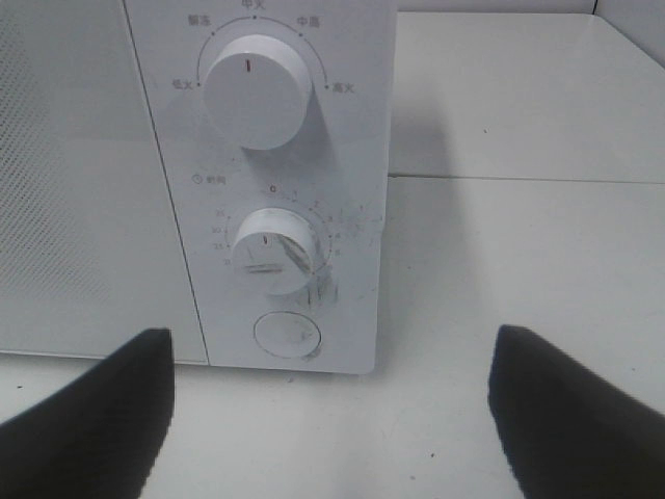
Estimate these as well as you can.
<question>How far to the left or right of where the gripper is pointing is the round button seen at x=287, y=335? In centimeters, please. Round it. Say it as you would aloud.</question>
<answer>Left: two centimetres.</answer>
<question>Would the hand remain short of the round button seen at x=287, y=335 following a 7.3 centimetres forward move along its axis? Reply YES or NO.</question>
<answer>YES.</answer>
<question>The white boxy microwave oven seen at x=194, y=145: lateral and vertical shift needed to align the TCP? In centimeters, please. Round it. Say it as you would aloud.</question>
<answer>Left: five centimetres and up: three centimetres.</answer>
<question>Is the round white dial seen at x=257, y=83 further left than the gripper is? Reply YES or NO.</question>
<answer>YES.</answer>
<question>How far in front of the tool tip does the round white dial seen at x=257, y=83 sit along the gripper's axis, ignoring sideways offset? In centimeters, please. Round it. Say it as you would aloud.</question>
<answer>Eight centimetres.</answer>
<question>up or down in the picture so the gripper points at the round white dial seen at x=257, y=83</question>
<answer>Up.</answer>
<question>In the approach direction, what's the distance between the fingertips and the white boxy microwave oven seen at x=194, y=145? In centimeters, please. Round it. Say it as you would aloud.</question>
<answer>Eleven centimetres.</answer>
